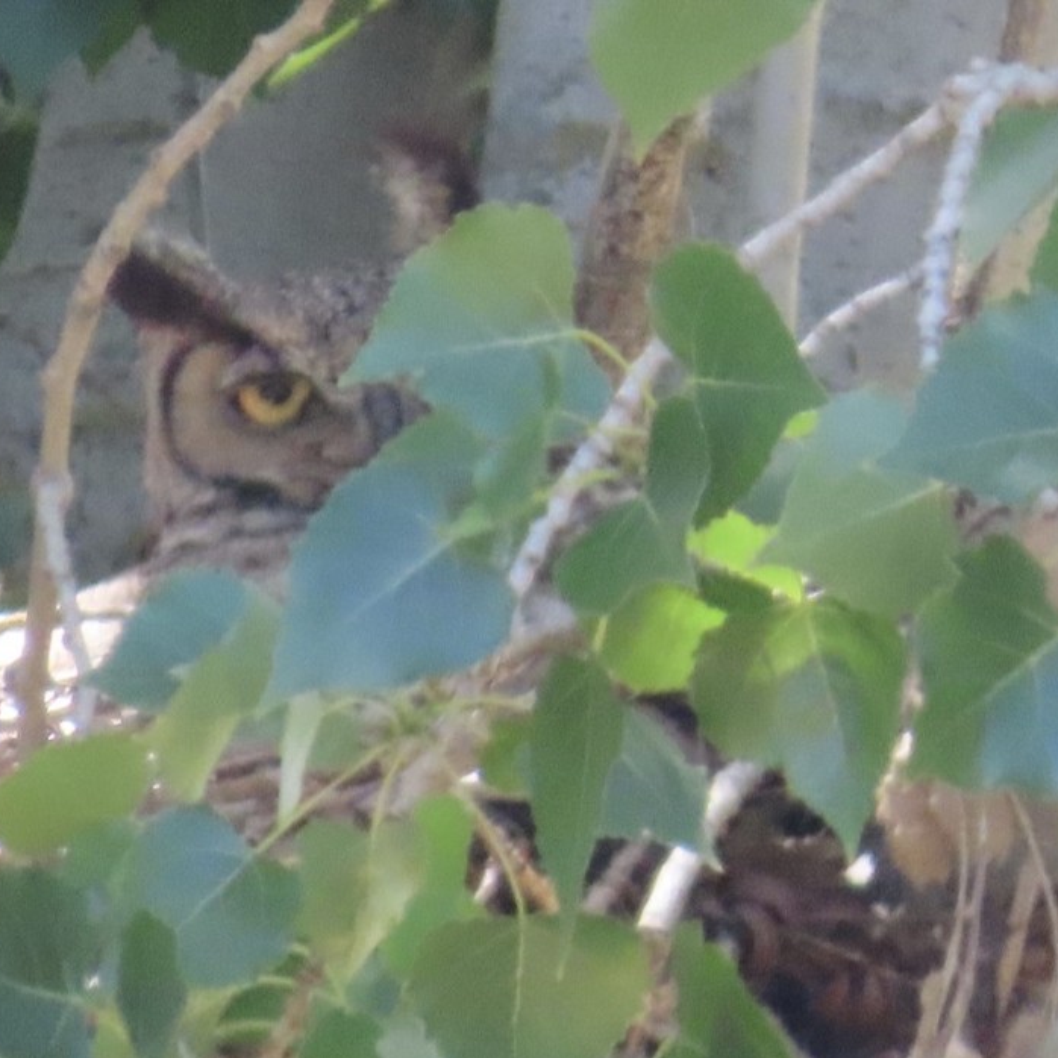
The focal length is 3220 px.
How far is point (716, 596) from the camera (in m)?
0.68
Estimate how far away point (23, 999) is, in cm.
66.3
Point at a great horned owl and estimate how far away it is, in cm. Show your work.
Position in the image: (267, 381)
Endpoints: (150, 570), (413, 140)
Size in the image = √((413 - 150)² + (570 - 140)²) = 504 px
Actual size ≈ 19.0 cm
Depth = focal length × actual size / size in the image = 3220 × 19.0 / 504 = 121.4 cm
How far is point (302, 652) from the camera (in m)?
0.64
